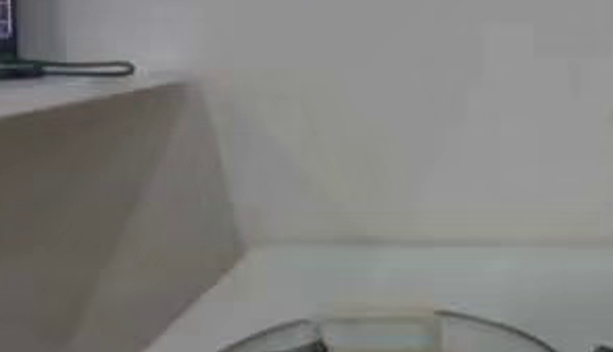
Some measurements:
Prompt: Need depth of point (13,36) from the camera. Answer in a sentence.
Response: In this image, the depth of point (13,36) is roughly 81.0 centimetres.

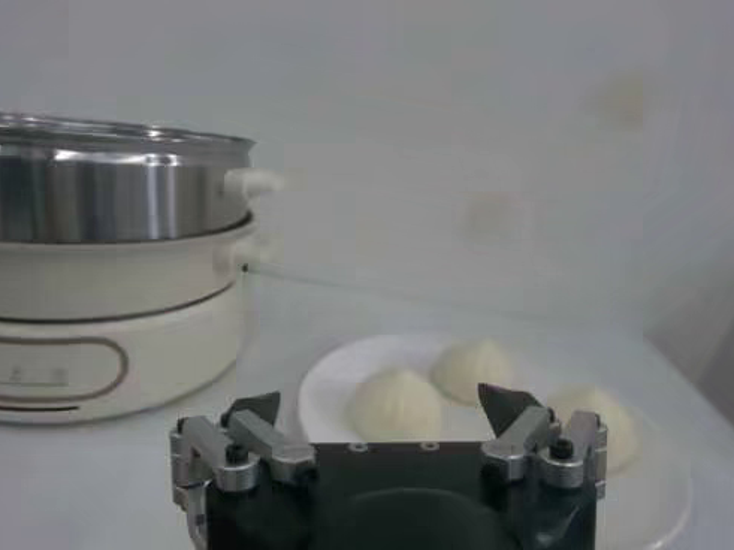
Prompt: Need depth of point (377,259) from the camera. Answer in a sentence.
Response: In this image, the depth of point (377,259) is roughly 76.4 centimetres.

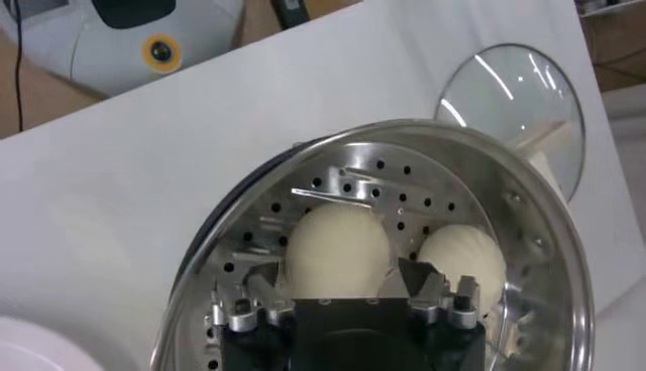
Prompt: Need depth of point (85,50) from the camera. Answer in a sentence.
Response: In this image, the depth of point (85,50) is roughly 77.0 centimetres.

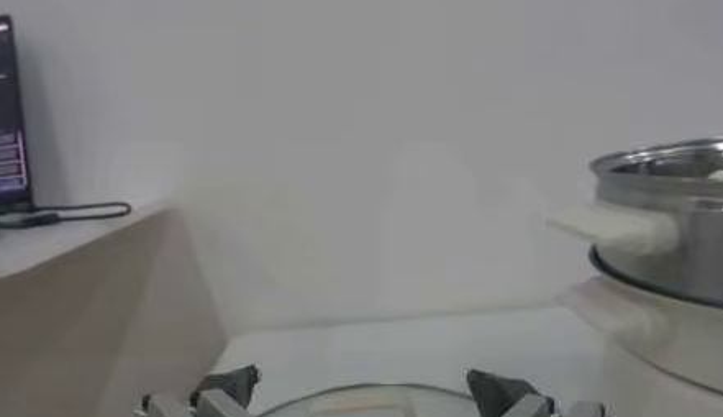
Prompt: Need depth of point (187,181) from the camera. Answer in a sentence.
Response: In this image, the depth of point (187,181) is roughly 74.4 centimetres.

